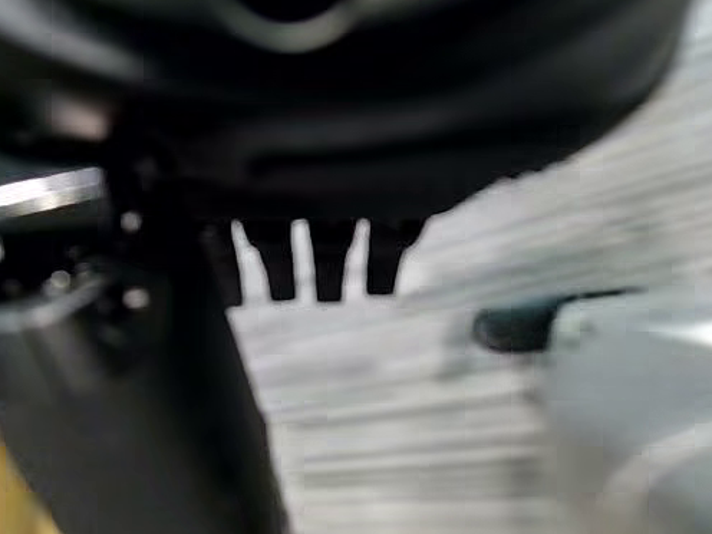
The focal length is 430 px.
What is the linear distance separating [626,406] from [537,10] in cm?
12.1

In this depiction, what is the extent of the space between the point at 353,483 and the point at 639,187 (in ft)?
1.816

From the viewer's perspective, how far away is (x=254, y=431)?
0.243 ft

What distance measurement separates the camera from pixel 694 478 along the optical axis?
97 millimetres

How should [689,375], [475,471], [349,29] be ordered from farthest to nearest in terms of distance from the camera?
[475,471]
[689,375]
[349,29]

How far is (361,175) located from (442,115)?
1.4cm

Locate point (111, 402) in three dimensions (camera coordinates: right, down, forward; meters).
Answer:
(-0.032, 0.018, 0.053)

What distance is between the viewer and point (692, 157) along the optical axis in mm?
540

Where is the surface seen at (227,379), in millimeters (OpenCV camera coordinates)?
(-21, 18, 67)

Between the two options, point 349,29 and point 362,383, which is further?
point 362,383

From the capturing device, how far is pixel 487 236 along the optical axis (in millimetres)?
615

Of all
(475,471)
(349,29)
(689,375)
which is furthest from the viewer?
(475,471)

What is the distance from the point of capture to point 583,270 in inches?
22.18

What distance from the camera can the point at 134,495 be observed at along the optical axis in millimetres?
60

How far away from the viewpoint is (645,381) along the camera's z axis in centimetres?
13.5

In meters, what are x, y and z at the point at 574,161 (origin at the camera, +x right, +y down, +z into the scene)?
(0.279, -0.134, 0.589)

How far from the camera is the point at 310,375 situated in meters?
0.700

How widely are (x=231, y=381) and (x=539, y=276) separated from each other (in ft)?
1.882

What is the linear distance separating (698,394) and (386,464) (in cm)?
57.1

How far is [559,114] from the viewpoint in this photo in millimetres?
58

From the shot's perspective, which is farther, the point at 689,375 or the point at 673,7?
the point at 689,375

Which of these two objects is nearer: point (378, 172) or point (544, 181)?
point (378, 172)

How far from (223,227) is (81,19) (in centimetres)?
6.1
